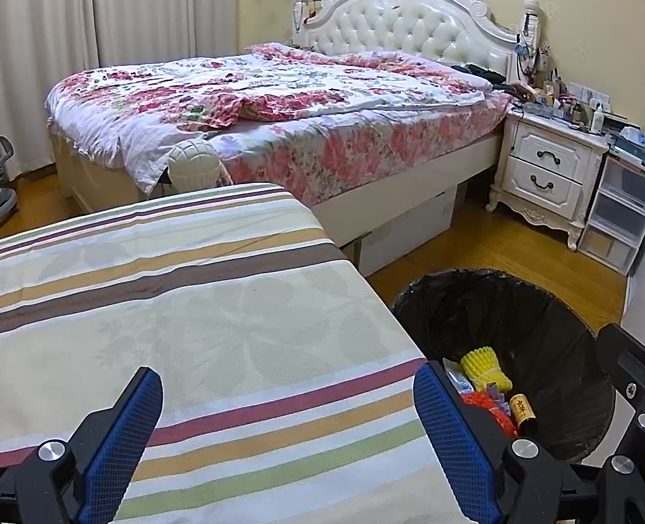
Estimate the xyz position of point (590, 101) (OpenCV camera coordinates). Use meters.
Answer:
(1.489, -0.878, 1.570)

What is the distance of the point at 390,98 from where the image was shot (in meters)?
1.09

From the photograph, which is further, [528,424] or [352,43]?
[352,43]

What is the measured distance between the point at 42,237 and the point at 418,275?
1.26m

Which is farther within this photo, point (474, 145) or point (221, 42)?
point (221, 42)

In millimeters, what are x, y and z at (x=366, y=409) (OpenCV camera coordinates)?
(27, 87, 214)

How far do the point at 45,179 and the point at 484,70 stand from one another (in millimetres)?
2946

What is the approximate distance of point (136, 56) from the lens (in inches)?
93.13

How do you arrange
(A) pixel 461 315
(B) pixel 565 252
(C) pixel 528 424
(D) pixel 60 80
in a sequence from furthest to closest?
1. (D) pixel 60 80
2. (B) pixel 565 252
3. (A) pixel 461 315
4. (C) pixel 528 424

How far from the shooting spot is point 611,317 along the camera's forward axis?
48.16 inches

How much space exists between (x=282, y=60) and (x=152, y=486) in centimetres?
242.0

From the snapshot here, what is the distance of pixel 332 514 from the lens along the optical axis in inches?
6.20

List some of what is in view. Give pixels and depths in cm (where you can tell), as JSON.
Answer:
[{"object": "trash bin", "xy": [562, 353], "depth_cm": 39.1}, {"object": "yellow foam fruit net", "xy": [486, 368]}, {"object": "striped bedsheet", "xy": [133, 340], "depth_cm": 24.2}]

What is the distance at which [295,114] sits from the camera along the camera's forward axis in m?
0.83

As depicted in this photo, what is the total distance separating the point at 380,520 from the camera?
0.510ft

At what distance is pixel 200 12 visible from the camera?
256.2 cm

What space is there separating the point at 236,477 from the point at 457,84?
5.535 feet

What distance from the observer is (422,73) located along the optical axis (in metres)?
1.65
